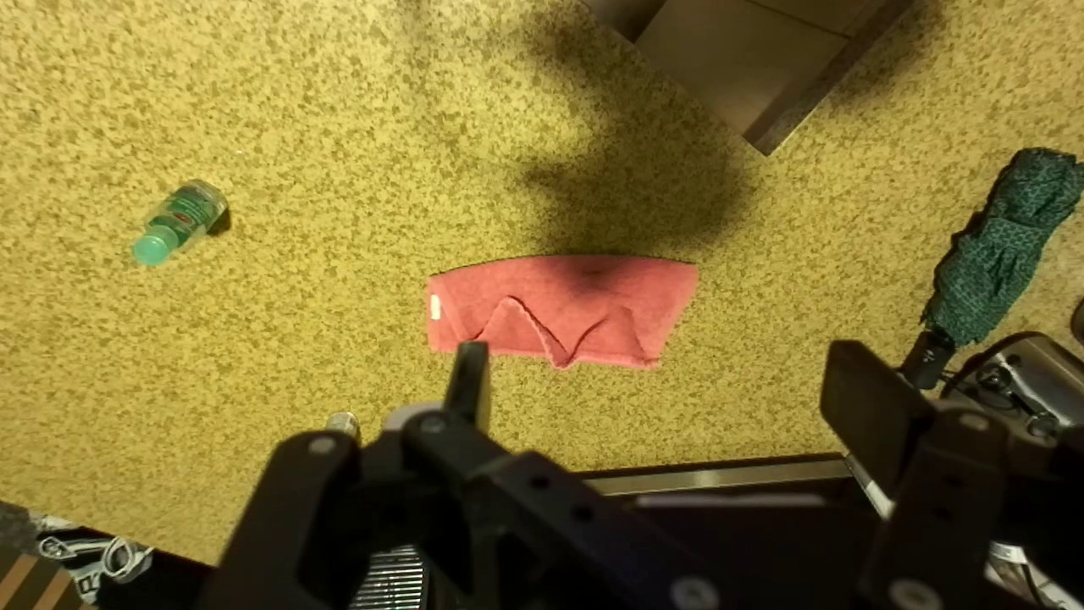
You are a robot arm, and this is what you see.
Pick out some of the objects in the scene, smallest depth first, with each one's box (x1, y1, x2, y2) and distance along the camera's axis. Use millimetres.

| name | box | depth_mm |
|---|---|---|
| small green bottle | [132, 180, 227, 266] | 530 |
| cardboard box | [584, 0, 913, 154] | 549 |
| dark green folded umbrella | [924, 148, 1084, 347] | 619 |
| red cloth | [428, 255, 697, 369] | 654 |
| silver metal device | [943, 333, 1084, 443] | 685 |

